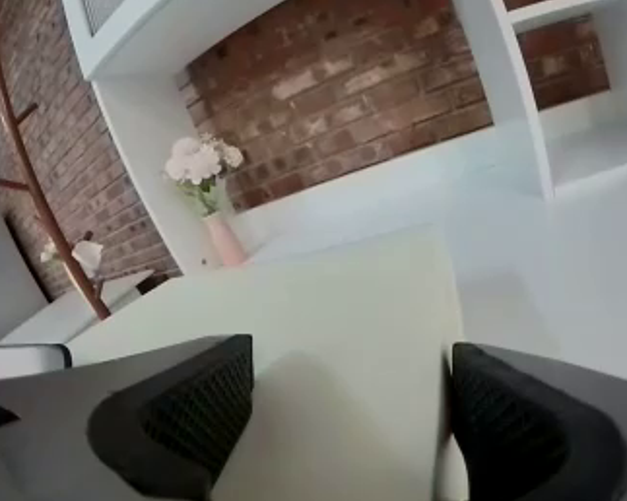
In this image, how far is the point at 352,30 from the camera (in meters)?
0.549

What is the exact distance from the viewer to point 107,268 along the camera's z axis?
138.7 centimetres

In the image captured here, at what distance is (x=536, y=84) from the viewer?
47.0 cm

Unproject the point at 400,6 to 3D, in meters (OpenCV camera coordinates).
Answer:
(0.181, -0.527, 0.488)

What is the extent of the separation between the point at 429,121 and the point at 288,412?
67.2 cm

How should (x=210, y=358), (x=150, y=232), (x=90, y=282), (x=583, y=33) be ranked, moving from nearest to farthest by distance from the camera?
(x=210, y=358)
(x=583, y=33)
(x=90, y=282)
(x=150, y=232)

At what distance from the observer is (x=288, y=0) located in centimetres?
55.5

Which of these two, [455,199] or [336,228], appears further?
[336,228]

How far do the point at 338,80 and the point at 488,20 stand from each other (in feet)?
1.306

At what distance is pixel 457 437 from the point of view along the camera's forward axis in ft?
0.269

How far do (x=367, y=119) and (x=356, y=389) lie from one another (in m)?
0.668

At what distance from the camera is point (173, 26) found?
44.5cm

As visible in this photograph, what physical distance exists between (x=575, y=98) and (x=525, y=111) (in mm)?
382

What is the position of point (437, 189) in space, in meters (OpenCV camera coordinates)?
(0.251, -0.120, 0.551)

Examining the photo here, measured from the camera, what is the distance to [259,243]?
0.749 metres

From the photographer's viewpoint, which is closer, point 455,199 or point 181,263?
point 455,199

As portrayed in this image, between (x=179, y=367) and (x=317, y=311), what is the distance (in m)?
0.065

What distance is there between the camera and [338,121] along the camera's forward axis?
2.199 ft

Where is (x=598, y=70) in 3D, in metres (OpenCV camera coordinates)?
(0.634, -0.380, 0.398)

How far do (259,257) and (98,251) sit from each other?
458 millimetres

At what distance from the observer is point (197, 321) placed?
15.1cm

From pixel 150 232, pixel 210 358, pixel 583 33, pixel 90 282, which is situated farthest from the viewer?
pixel 150 232

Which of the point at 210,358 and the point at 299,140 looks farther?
the point at 299,140
